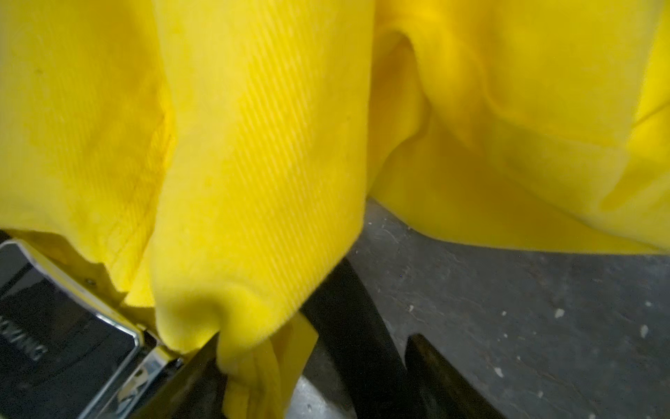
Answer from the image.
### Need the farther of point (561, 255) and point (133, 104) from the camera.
The more distant is point (561, 255).

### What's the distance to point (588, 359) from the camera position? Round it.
I'd estimate 14 centimeters.

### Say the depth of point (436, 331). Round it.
Maybe 13 centimeters.

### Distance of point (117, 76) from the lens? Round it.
9 centimeters.

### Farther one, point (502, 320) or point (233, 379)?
Point (502, 320) lies farther out.

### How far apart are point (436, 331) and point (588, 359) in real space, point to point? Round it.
It's about 9 centimeters.

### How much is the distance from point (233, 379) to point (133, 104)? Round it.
About 11 centimeters.

